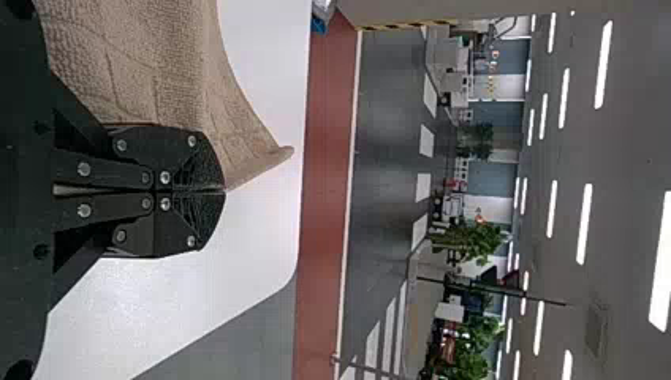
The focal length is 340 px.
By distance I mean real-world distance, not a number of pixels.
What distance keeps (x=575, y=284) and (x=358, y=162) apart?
15.113 ft

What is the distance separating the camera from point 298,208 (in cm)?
45.3

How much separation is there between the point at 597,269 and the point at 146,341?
576.5 cm

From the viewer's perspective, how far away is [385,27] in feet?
8.859

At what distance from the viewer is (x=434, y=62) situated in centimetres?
659.3

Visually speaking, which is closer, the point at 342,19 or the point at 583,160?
the point at 342,19

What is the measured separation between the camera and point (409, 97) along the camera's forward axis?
17.122 feet

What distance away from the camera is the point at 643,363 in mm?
3292

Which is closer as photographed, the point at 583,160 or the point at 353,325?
the point at 353,325

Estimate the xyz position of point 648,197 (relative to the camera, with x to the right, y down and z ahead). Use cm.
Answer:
(317.2, 8.8, 351.4)

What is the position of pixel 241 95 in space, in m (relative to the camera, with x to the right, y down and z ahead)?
(-0.096, -0.090, 0.331)

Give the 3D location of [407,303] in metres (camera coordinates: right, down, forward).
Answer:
(1.235, 2.116, 6.332)

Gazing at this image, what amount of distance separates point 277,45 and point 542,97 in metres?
11.655

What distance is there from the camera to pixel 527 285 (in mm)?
9374

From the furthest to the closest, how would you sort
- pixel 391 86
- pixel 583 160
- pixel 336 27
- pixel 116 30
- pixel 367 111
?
pixel 583 160, pixel 391 86, pixel 367 111, pixel 336 27, pixel 116 30

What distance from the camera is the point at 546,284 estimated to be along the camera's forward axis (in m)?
7.280

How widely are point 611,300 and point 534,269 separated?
16.686 ft

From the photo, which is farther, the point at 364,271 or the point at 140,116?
the point at 364,271

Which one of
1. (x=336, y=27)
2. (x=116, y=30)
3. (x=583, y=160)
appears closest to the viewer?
(x=116, y=30)

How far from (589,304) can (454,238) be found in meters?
3.688

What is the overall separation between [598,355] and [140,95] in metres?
5.668

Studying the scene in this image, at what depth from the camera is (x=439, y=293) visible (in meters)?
11.151

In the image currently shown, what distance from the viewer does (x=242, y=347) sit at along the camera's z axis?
69.82 inches
